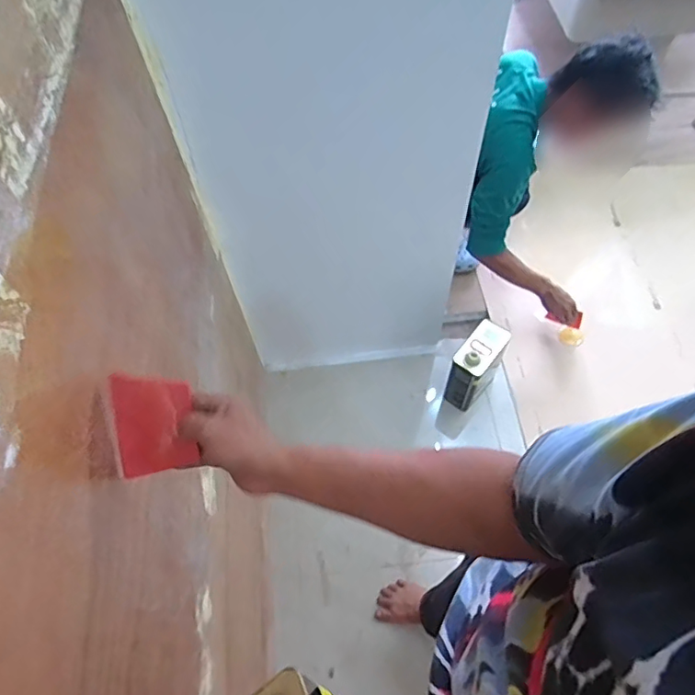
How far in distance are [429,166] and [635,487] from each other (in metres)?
1.034

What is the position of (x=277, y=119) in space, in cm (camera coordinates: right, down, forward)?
(-16.5, -53.7, 124.1)

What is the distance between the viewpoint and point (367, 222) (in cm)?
136.0

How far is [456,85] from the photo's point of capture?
0.992 m

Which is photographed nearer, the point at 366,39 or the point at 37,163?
the point at 37,163

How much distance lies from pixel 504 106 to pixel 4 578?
4.428 ft

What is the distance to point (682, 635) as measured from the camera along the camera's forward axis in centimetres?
19.8

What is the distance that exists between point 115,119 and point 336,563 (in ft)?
3.575

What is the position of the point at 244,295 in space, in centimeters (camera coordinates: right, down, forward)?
(-30.6, -15.3, 155.8)

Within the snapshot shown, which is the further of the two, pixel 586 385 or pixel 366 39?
pixel 586 385

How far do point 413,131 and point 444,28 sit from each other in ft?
0.720

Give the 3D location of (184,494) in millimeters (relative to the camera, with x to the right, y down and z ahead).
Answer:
(-233, 209, 753)

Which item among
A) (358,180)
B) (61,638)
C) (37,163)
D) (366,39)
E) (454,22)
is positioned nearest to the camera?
(61,638)

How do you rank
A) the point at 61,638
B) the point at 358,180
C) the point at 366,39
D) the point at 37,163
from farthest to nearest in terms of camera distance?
the point at 358,180 → the point at 366,39 → the point at 37,163 → the point at 61,638

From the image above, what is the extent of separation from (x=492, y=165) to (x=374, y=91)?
37.2cm

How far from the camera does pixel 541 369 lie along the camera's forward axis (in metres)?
1.743

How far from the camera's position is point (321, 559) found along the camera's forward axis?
130.9 centimetres

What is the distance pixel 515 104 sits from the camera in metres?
1.302

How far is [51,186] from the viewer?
18.39 inches

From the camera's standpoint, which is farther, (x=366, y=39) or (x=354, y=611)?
(x=354, y=611)

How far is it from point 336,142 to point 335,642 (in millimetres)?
1182

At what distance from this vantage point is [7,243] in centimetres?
39.4

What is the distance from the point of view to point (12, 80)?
0.424 meters
